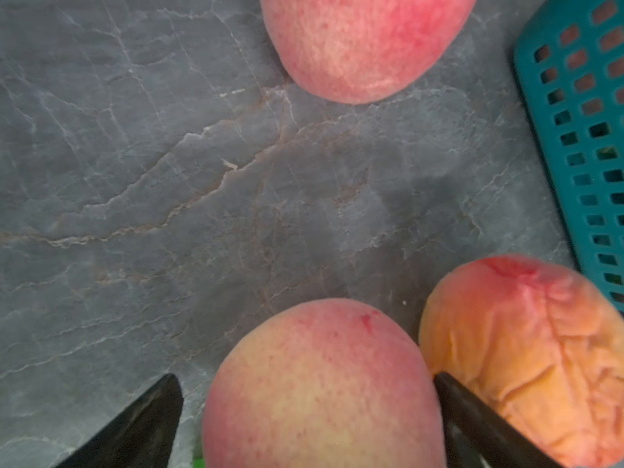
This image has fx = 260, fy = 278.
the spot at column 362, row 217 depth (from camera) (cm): 13.2
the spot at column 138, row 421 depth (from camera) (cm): 6.9
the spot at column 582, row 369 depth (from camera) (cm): 7.9
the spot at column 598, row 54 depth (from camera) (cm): 11.4
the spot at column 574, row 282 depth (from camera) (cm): 8.9
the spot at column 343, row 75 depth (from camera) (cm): 8.9
